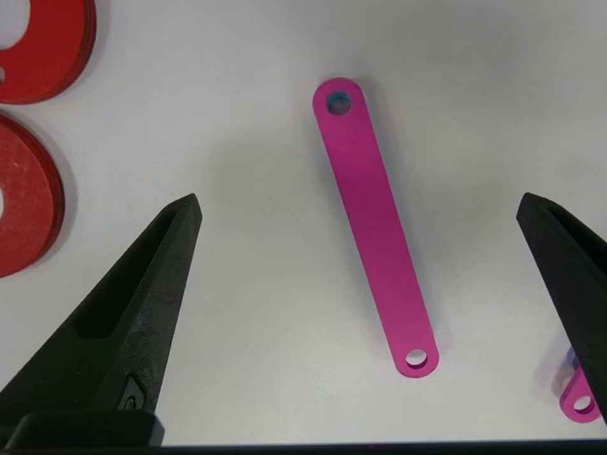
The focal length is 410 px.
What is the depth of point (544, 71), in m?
0.16
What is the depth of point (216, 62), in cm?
16.3
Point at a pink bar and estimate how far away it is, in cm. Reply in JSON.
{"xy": [348, 134], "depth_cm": 15.8}
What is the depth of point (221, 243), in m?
0.18
